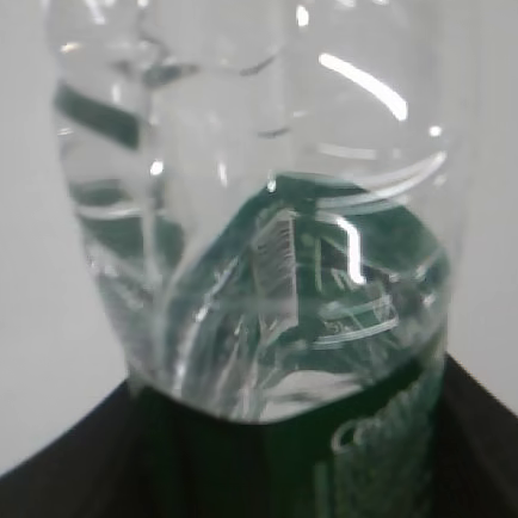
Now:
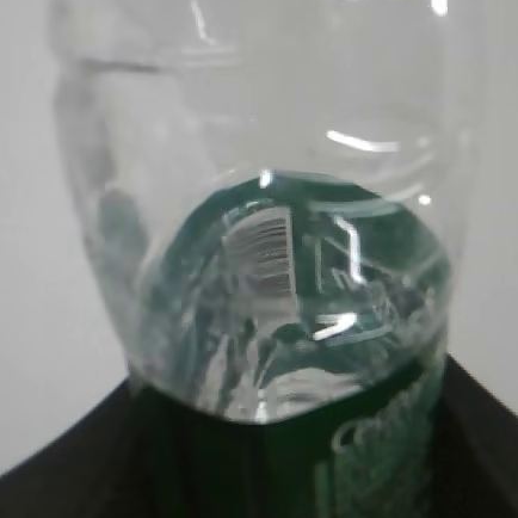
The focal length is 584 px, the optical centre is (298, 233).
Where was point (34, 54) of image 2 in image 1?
out of view
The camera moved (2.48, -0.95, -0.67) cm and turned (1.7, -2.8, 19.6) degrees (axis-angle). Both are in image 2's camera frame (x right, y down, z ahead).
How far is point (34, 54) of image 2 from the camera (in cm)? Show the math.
Same point in image 1: out of view, so can't triangulate
Estimated depth ≈ 38.9 cm
